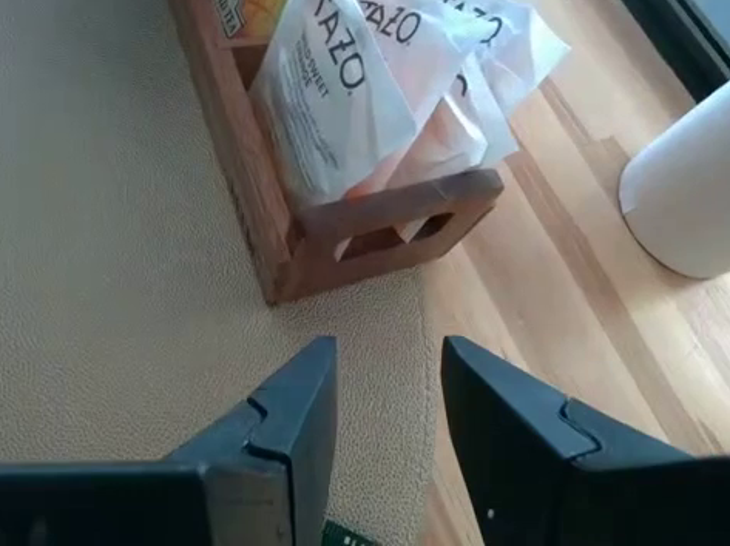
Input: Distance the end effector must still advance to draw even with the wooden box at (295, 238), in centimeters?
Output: 4.7
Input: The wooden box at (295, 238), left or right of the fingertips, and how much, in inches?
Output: 1.1 to the left
